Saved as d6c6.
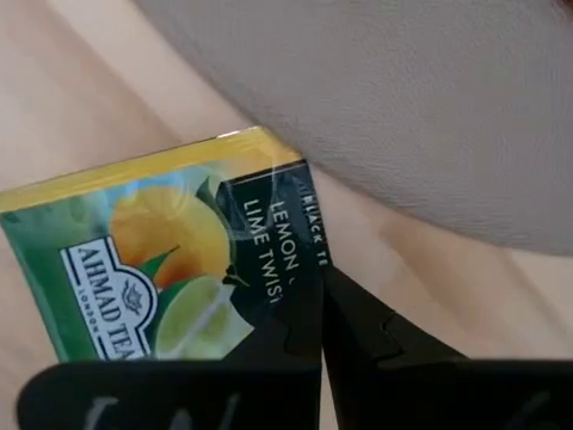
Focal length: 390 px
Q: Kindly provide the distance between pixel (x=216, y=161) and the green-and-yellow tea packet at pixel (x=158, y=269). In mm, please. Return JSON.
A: {"value_mm": 32}
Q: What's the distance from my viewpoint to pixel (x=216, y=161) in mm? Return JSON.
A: {"value_mm": 99}
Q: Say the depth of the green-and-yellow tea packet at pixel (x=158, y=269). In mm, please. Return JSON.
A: {"value_mm": 100}
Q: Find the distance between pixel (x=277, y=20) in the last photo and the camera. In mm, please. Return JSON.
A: {"value_mm": 96}
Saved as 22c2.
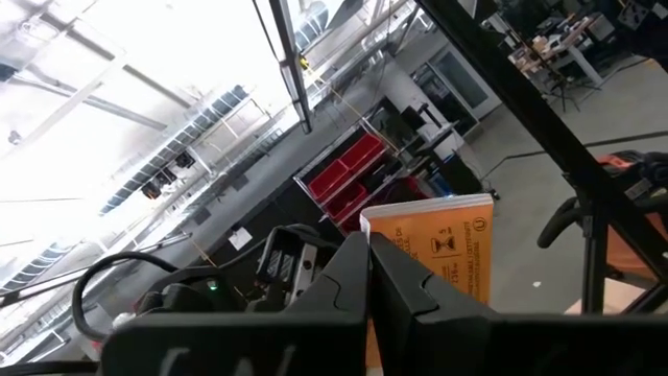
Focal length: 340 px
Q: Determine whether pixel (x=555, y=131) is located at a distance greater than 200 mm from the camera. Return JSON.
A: {"value": true}
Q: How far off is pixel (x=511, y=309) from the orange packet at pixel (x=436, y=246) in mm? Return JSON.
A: {"value_mm": 2422}
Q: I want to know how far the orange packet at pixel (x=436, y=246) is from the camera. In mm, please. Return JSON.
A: {"value_mm": 112}
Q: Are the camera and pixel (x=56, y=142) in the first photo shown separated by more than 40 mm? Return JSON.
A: {"value": true}
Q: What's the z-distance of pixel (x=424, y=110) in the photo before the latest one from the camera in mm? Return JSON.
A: {"value_mm": 103}
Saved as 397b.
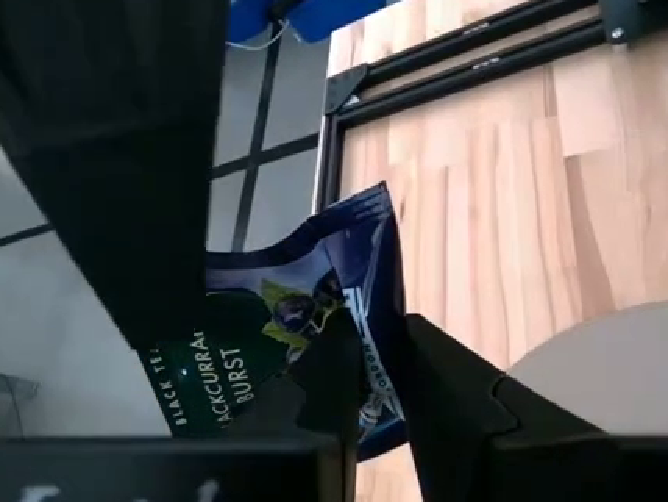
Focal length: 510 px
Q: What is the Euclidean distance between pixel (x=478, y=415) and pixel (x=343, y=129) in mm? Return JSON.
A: {"value_mm": 596}
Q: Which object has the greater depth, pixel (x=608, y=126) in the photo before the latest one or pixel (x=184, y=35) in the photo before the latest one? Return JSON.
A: {"value": "pixel (x=608, y=126) in the photo before the latest one"}
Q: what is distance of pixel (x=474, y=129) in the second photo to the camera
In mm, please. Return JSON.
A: {"value_mm": 5499}
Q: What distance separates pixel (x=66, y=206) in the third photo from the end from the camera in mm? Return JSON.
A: {"value_mm": 96}
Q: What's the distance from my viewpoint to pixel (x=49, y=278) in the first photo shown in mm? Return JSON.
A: {"value_mm": 97}
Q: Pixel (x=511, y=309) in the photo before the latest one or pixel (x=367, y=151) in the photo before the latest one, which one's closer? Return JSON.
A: {"value": "pixel (x=511, y=309) in the photo before the latest one"}
